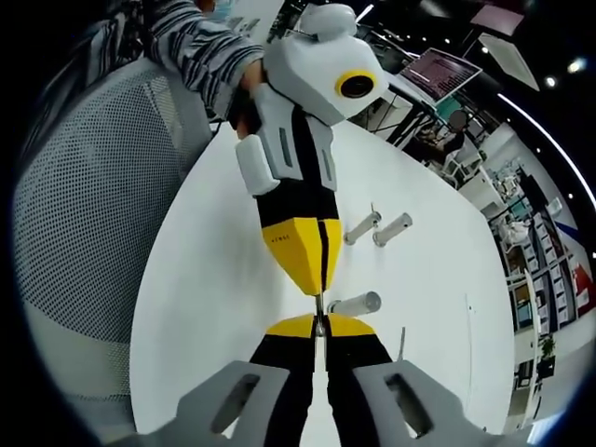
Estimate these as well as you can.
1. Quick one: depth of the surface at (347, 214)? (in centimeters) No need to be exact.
29 centimeters from the camera.
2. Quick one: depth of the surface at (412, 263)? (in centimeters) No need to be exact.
30 centimeters from the camera.
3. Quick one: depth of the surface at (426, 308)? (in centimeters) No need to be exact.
27 centimeters from the camera.
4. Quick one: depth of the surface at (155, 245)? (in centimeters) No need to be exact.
16 centimeters from the camera.
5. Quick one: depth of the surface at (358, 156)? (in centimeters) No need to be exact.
40 centimeters from the camera.
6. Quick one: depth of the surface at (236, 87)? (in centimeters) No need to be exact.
11 centimeters from the camera.
